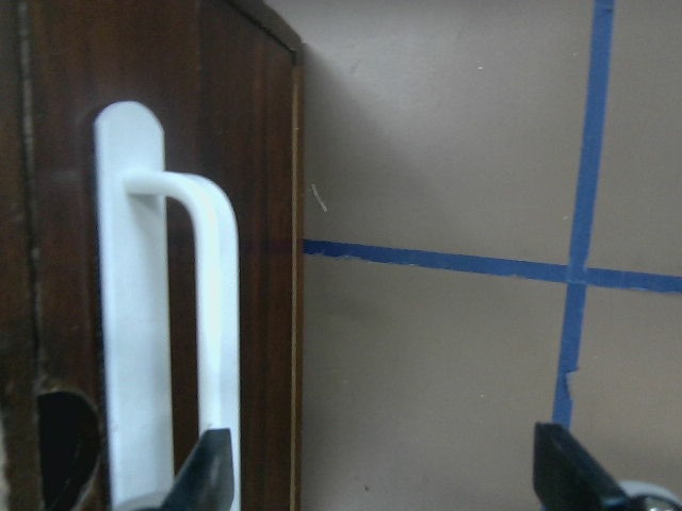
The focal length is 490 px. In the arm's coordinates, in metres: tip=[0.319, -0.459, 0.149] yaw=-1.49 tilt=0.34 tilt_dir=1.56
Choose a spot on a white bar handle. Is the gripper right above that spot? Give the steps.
White bar handle: pixel (133, 183)
Going straight down, the gripper lands at: (445, 335)
Gap right in the picture ≈ -0.074 m
Gap up in the picture ≈ 0.083 m
Picture right, in the arm's axes = (cos(yaw), sin(yaw)) = (cos(-1.49), sin(-1.49)) = (0.081, -0.997)
Picture up, in the arm's axes = (-sin(yaw), cos(yaw)) = (0.997, 0.081)
Move = gap right × picture right + gap up × picture up = -0.074 × (0.081, -0.997) + 0.083 × (0.997, 0.081) = (0.077, 0.081) m
Target = tip + move = (0.319, -0.459) + (0.077, 0.081) = (0.396, -0.378) m
Distance to move = √(0.077² + 0.081²) = 0.112 m
Lined up (within 0.02 m)? 0.112 ≥ 0.02, so no
